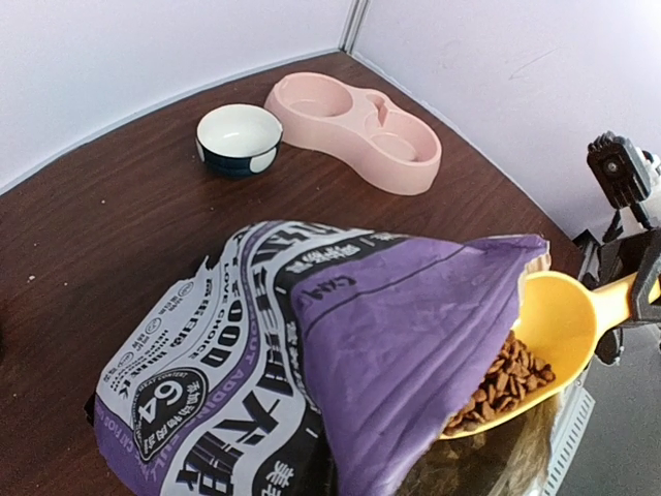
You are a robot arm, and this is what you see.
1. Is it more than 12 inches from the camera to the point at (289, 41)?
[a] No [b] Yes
b
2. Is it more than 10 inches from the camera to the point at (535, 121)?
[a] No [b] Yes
b
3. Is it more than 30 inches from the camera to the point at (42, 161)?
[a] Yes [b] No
b
